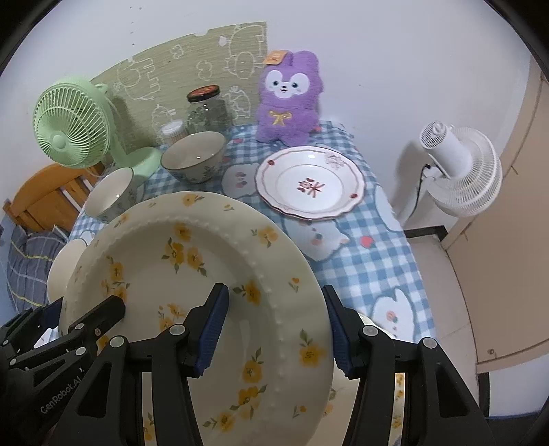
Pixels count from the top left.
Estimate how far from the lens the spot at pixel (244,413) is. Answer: Depth: 3.2in.
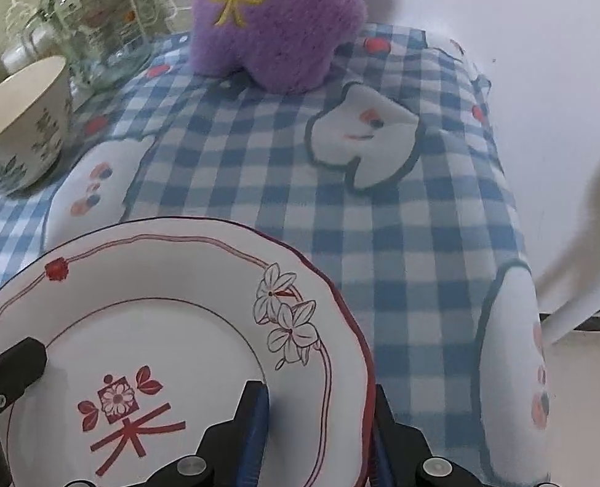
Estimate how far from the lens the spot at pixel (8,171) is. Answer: Depth: 7.4in.
